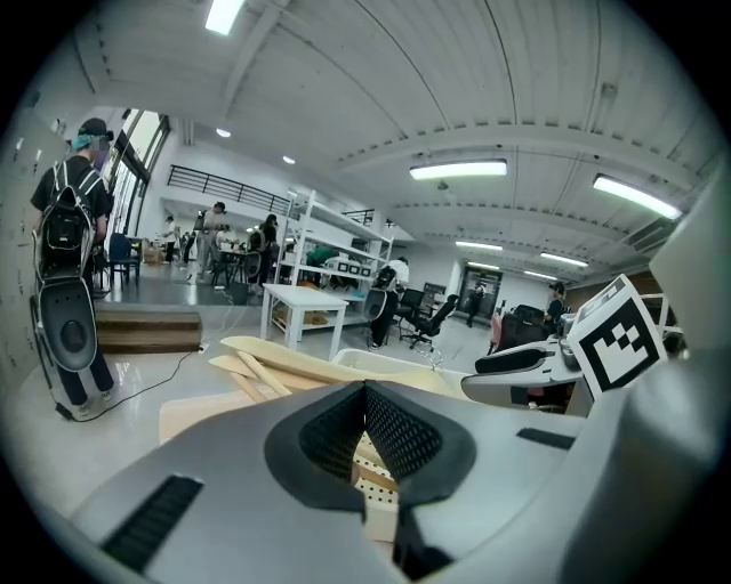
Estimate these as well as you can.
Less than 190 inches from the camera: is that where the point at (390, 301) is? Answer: Yes.
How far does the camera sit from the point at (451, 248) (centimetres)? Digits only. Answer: 472.4
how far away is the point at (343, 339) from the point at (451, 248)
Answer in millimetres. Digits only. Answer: 4137
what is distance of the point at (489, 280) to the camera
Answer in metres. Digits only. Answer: 4.695
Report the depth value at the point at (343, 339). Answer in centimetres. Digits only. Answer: 268.1
